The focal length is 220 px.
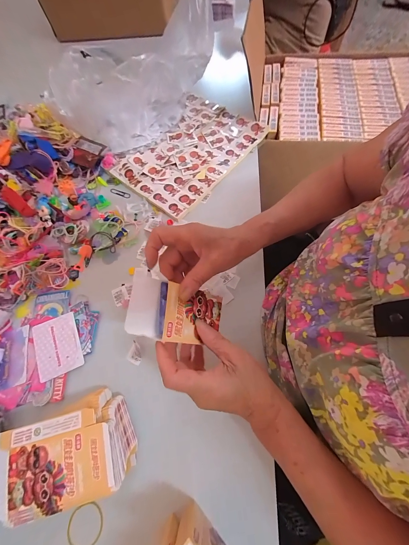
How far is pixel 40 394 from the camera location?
12.20 inches

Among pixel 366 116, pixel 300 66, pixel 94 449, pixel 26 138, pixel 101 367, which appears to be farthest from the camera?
pixel 300 66

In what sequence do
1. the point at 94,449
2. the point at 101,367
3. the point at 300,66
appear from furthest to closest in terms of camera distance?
the point at 300,66, the point at 101,367, the point at 94,449

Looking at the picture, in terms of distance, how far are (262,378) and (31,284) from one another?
15.17 inches

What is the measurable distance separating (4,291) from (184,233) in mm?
333

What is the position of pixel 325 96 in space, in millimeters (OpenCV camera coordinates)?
(310, -453, 563)

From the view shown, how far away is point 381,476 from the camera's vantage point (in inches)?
6.39

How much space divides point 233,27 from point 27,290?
92.0 centimetres

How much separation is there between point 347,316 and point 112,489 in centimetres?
30.3

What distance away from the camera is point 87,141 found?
453mm

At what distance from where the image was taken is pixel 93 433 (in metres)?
0.25

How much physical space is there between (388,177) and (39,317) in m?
0.50

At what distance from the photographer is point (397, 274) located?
0.535 ft

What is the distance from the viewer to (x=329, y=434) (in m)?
0.23

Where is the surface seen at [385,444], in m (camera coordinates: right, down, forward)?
(0.124, 0.117, 0.150)

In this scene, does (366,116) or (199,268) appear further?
(366,116)

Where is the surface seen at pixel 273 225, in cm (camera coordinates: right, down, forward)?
(8.9, -6.1, 28.3)

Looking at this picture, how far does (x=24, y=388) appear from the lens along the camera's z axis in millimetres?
313

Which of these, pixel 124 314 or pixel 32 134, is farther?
pixel 32 134

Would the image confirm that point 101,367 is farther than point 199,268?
Yes

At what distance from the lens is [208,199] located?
433 mm

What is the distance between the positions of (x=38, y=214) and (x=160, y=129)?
312mm

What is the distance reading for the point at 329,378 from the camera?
0.20m
